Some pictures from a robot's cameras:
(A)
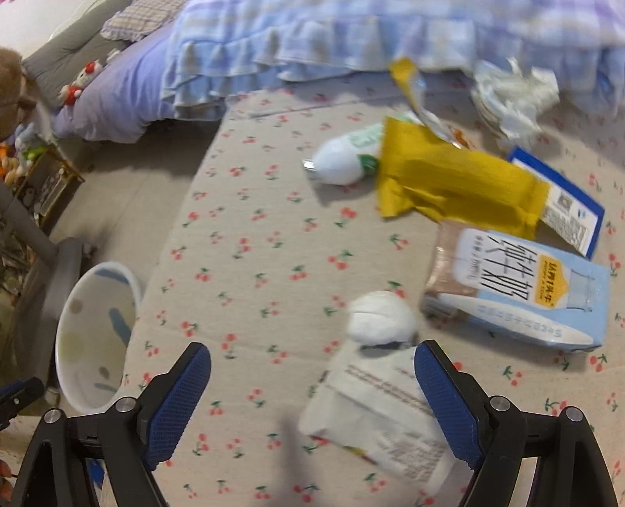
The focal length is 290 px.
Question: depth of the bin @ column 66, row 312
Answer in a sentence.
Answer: The camera is separated from the bin @ column 66, row 312 by 28.5 cm.

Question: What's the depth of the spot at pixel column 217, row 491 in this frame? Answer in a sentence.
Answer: The z-distance from the camera to the spot at pixel column 217, row 491 is 15.0 cm.

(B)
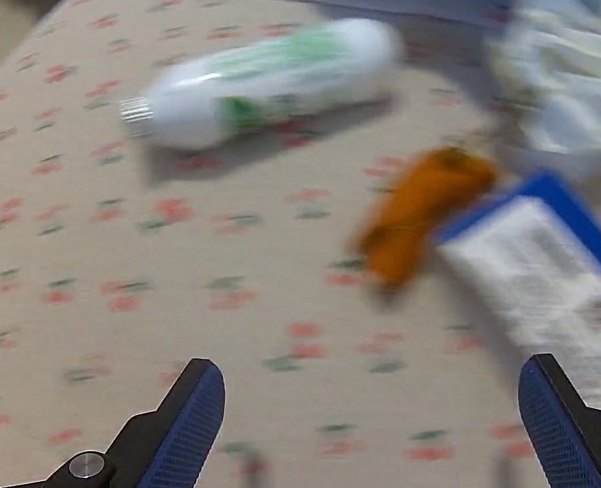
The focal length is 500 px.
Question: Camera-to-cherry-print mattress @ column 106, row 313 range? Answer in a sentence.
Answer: The cherry-print mattress @ column 106, row 313 appears at a camera distance of 18.2 cm.

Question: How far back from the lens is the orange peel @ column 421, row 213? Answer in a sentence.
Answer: Along the camera's viewing axis, the orange peel @ column 421, row 213 is 17.7 cm out.

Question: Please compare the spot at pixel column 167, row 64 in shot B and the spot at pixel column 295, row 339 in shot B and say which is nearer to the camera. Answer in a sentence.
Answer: Between the spot at pixel column 167, row 64 in shot B and the spot at pixel column 295, row 339 in shot B, the one that comes first in depth is the spot at pixel column 295, row 339 in shot B.

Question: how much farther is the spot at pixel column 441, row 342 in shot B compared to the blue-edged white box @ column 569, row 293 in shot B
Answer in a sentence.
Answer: The offset in depth of the spot at pixel column 441, row 342 in shot B relative to the blue-edged white box @ column 569, row 293 in shot B is 2.2 cm.

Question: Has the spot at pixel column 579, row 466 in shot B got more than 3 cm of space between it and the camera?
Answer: Yes.

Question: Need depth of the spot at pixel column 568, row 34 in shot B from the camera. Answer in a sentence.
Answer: Relative to the camera, the spot at pixel column 568, row 34 in shot B sits at a depth of 16.5 cm.

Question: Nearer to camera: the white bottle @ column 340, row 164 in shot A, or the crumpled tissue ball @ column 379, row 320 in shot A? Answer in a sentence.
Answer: In the comparison between the white bottle @ column 340, row 164 in shot A and the crumpled tissue ball @ column 379, row 320 in shot A, the closer to the camera is the crumpled tissue ball.

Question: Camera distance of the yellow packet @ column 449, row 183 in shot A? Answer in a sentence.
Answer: The range from the camera to the yellow packet @ column 449, row 183 in shot A is 17.1 cm.

